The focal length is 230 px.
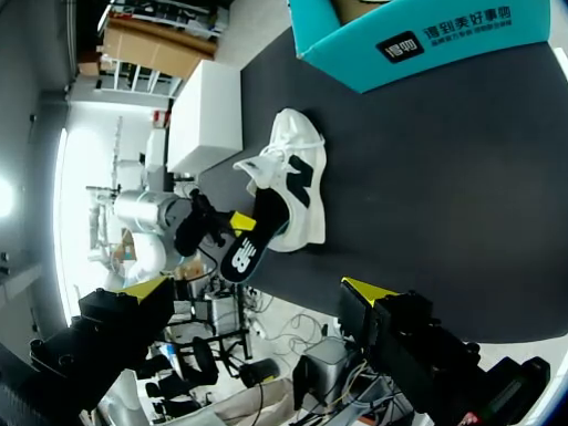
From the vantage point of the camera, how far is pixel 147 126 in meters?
3.897

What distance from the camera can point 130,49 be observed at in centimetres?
219.6

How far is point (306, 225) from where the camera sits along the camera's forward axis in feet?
1.403

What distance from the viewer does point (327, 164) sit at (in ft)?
1.443

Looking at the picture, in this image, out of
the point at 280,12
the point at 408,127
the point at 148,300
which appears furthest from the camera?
the point at 280,12

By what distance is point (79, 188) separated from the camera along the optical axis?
3192mm

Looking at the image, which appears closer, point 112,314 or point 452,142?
point 112,314

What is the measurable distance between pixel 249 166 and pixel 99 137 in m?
4.887

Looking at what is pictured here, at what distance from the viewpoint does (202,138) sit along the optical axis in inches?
22.98

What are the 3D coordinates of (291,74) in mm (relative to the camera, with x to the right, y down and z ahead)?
(26, -335, 500)

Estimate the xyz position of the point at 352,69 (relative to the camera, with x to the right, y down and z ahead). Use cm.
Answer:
(10.8, -20.9, 29.0)

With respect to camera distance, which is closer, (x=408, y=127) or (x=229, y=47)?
(x=408, y=127)

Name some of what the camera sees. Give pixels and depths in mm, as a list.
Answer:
- teal shoebox (422,33): 185 mm

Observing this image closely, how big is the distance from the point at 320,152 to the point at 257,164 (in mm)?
129

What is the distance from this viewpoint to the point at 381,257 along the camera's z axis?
0.358m

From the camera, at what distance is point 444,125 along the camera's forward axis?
263 mm

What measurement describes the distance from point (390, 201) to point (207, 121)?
0.516m

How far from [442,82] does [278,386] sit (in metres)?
1.809
